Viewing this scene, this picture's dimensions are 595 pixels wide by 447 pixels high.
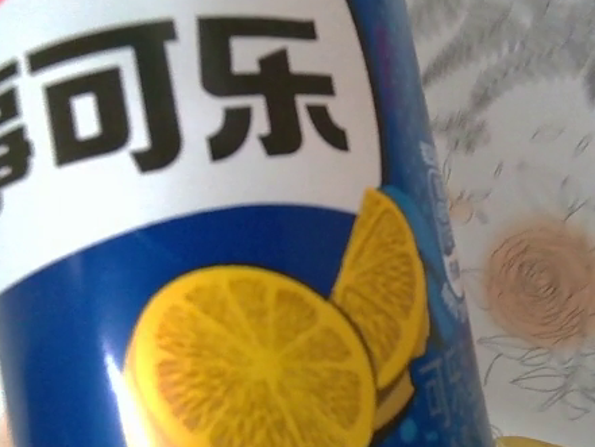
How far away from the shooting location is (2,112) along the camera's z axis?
5.9 cm

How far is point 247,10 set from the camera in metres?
0.059

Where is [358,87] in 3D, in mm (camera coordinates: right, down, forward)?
(7, -16, 63)

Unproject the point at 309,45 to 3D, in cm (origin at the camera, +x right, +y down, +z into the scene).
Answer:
(0.1, -2.0, 6.1)

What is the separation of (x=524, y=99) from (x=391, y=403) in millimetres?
172

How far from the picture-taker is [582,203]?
0.184 m

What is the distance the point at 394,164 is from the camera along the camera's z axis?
64mm

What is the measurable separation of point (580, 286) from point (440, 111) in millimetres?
81

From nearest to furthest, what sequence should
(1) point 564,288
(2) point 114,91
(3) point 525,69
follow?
(2) point 114,91 → (1) point 564,288 → (3) point 525,69

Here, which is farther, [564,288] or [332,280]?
[564,288]

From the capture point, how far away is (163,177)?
0.055 meters

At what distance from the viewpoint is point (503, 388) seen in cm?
16.7

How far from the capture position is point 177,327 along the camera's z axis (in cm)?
5.2

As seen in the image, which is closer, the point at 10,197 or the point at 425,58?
the point at 10,197

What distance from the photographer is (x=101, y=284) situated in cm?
5.3

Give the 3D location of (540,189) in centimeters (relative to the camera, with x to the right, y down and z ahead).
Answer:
(8.8, -1.2, 18.6)

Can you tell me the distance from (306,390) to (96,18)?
1.74 inches

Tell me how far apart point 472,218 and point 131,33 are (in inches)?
5.97

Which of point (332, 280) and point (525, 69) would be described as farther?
point (525, 69)

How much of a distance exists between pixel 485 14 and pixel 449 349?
182 millimetres

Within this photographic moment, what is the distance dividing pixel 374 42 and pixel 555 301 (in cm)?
14.3

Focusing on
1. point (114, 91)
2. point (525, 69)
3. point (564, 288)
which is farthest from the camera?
point (525, 69)

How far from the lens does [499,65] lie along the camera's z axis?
20.1 centimetres
